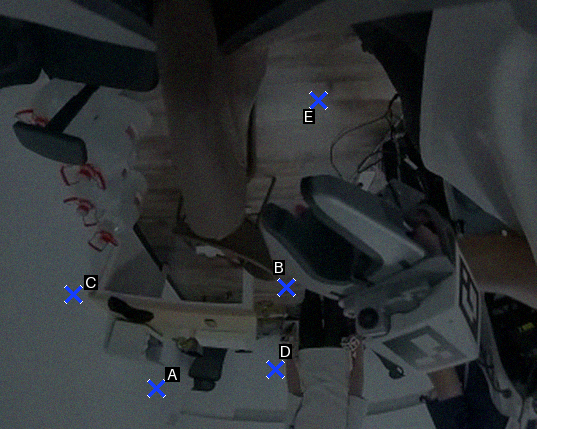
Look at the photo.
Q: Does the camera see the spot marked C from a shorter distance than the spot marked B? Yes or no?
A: yes
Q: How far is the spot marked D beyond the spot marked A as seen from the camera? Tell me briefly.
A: Just about 1.11 m.
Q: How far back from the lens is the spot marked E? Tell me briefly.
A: That's 1.15 m.
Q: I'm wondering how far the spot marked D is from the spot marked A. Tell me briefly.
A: 1.68 m
